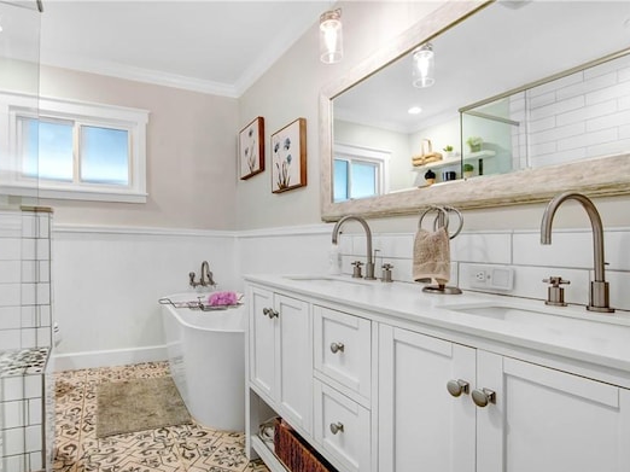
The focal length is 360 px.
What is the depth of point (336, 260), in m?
1.99
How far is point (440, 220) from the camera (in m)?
1.27
